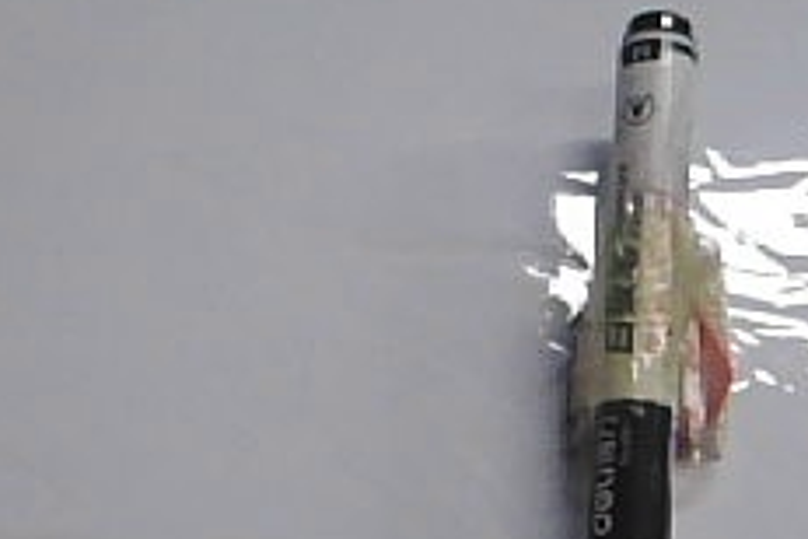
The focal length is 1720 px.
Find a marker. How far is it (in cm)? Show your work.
Position in the image: (634, 323)
Opposite edges: (584, 367), (678, 372)
Apparent size = sqrt((678 - 584)^2 + (372 - 367)^2) = 94 px
Actual size ≈ 1.7 cm
Depth = focal length * actual size / apparent size = 1720 * 1.7 / 94 = 31.1 cm
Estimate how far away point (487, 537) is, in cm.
31.8
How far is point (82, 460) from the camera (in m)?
0.321
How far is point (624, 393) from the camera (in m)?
0.303
